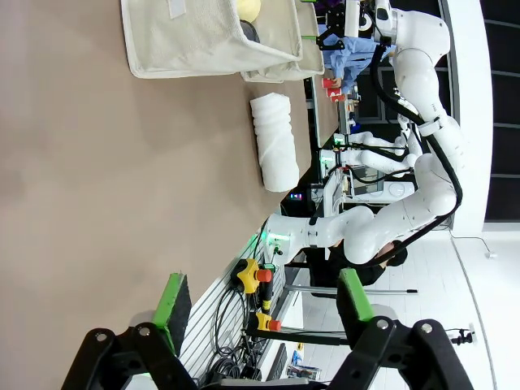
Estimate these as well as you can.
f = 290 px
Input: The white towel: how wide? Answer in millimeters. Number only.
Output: 82
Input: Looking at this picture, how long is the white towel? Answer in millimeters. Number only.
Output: 208
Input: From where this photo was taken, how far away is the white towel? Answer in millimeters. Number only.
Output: 595
